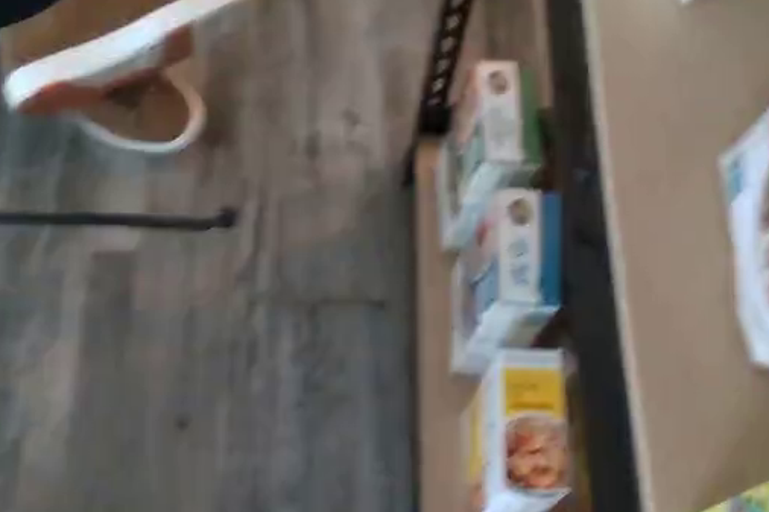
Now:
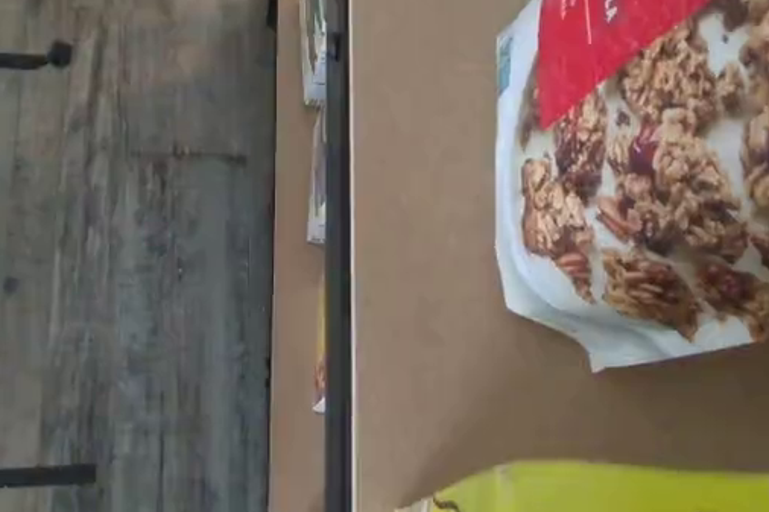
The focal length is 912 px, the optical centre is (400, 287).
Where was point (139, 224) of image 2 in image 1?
[294, 364]
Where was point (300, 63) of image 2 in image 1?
[437, 216]
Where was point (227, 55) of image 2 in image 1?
[369, 215]
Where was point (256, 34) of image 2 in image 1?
[394, 196]
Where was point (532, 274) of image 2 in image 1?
out of view
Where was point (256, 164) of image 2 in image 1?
[395, 308]
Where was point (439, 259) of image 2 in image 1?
[694, 324]
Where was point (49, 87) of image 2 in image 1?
[216, 247]
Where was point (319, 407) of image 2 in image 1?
out of view
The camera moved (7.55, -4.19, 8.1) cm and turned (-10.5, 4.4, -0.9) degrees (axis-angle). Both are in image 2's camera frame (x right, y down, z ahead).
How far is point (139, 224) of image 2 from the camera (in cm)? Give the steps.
In image 1: (294, 364)
Lens distortion: small
Without the rotation = (294, 364) rotated by (10.5, -4.4, 0.9) degrees = (222, 194)
Shift in x = 222 - 139 = 83 px
Pixels from centre = 222 - 400 = -178 px
Depth = (focal length * move right - pixels from centre * move ahead) / shift = (912 * 7.55 - (-178) * 8.1) / 83 = (6885.6 - (-1441.8)) / 83 = 8327.4 / 83 = 100.3 cm
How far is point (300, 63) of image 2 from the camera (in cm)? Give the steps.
In image 1: (437, 216)
Lens distortion: small
Without the rotation = (437, 216) rotated by (10.5, -4.4, 0.9) degrees = (369, 43)
Shift in x = 369 - 300 = 69 px
Pixels from centre = 369 - 400 = -31 px
Depth = (focal length * move right - pixels from centre * move ahead) / shift = (912 * 7.55 - (-31) * 8.1) / 69 = (6885.6 - (-251.1)) / 69 = 7136.7 / 69 = 103.4 cm
